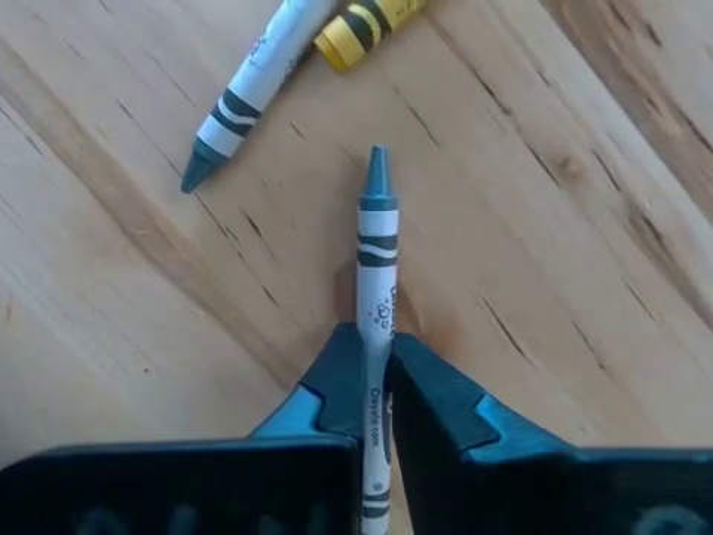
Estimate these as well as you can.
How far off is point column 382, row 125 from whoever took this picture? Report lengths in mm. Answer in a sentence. From the viewpoint of this photo, point column 382, row 125 is 83 mm away.
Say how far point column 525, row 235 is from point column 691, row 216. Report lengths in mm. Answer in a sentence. The straight-line distance between point column 525, row 235 and point column 691, row 216 is 29 mm.
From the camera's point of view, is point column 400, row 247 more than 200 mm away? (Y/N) N
